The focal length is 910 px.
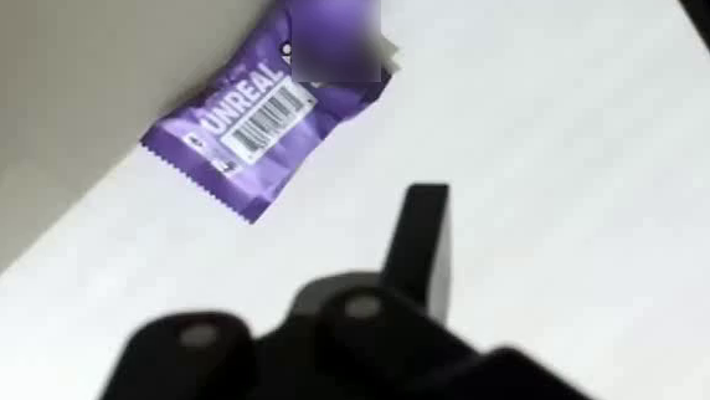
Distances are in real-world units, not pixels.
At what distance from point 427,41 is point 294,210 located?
7.9 centimetres

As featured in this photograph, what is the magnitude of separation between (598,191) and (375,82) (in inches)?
4.13

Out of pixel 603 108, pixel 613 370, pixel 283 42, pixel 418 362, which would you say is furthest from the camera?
pixel 613 370

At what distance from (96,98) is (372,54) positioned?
0.091 metres

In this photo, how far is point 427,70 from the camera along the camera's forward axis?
323 millimetres

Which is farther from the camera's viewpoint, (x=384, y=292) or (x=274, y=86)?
(x=274, y=86)

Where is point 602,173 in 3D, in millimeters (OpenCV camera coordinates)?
(97, -10, 348)

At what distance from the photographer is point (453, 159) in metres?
0.340

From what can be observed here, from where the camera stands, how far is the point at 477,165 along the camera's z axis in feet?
1.123

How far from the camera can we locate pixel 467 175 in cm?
34.4

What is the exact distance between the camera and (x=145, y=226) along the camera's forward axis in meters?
0.341

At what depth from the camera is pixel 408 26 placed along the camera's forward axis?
0.315 metres

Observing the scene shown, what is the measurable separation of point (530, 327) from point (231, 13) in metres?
0.177

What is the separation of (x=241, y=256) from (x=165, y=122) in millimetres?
63

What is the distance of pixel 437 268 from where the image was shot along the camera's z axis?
13.6cm

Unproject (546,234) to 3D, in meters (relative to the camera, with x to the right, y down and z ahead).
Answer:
(0.076, 0.014, 0.359)

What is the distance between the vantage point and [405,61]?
321 millimetres

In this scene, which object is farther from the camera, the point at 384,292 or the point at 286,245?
the point at 286,245

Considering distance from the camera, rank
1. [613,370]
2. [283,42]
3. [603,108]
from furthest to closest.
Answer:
[613,370] > [603,108] > [283,42]

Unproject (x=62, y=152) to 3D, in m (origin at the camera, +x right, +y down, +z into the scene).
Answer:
(-0.095, -0.017, 0.326)

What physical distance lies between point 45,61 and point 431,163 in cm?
13.3

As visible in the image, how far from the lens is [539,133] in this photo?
13.31 inches

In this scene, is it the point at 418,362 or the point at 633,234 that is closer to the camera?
the point at 418,362
